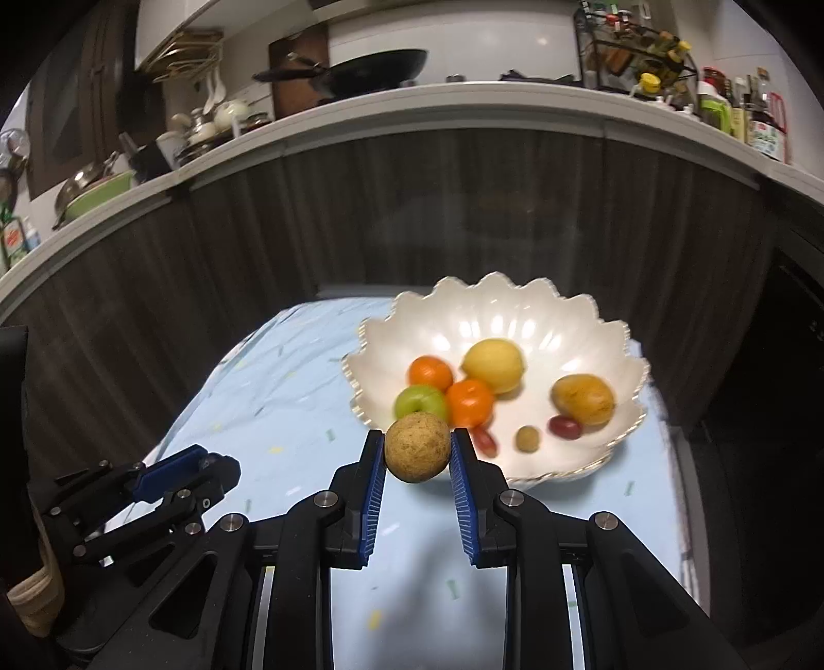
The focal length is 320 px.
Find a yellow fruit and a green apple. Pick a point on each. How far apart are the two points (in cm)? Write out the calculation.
Yellow fruit: pixel (493, 361), depth ~ 28.8 cm
Green apple: pixel (418, 396), depth ~ 26.3 cm
Difference in the image plane ~ 7.5 cm
Depth difference = 28.8 - 26.3 = 2.5 cm
Distance = sqrt(difference in the image plane**2 + depth difference**2) = sqrt(7.5**2 + 2.5**2) = 7.9 cm
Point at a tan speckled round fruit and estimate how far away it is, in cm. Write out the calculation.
Position in the image: (416, 445)
Edge pixels: (384, 447), (450, 447)
Size in the image = 450 - 384 = 66 px
Physical size ~ 2.3 cm
Distance from the camera = focal length * physical size / size in the image = 320 * 2.3 / 66 = 11.2 cm
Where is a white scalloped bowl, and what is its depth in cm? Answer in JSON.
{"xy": [562, 336], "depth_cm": 34.3}
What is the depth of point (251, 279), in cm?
74.2
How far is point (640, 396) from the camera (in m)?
0.277
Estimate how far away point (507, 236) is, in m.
0.515
